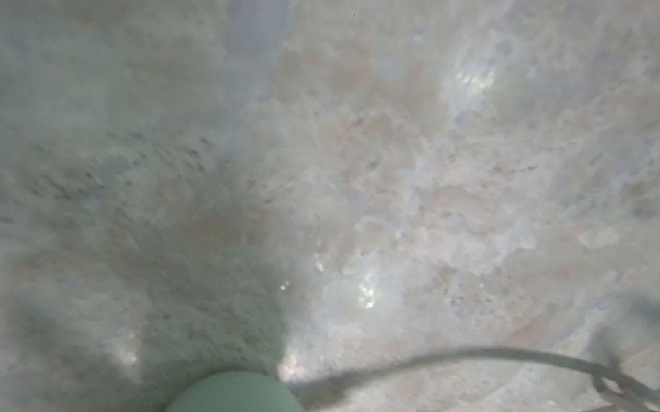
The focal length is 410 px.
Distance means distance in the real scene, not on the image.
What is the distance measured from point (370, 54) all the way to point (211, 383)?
0.076 meters

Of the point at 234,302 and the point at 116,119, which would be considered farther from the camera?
the point at 234,302

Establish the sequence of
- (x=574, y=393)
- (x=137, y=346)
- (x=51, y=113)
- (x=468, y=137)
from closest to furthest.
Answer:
(x=51, y=113) < (x=137, y=346) < (x=468, y=137) < (x=574, y=393)

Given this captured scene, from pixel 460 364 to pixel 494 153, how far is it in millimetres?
64

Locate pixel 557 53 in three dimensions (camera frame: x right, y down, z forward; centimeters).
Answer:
(5.1, -3.3, 11.2)

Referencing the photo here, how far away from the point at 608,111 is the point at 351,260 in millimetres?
79

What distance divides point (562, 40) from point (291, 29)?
6.8 centimetres

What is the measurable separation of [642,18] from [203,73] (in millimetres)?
109

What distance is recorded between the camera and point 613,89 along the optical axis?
126 millimetres

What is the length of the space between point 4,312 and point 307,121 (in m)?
0.069

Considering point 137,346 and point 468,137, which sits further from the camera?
point 468,137

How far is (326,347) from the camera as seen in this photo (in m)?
0.109

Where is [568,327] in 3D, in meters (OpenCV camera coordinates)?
(0.078, 0.039, 0.158)

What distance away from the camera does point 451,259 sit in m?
0.120

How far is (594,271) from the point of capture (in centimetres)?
15.2

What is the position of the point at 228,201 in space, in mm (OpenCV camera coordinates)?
(-21, -1, 82)

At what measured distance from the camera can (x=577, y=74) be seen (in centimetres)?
11.8

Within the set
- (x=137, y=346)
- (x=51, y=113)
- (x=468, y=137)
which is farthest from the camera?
(x=468, y=137)

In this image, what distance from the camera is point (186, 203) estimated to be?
3.08 inches

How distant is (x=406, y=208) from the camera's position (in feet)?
0.347

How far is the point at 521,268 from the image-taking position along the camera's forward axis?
0.445 ft

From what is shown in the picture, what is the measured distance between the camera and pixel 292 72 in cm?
8.1

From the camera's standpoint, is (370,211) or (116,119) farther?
(370,211)
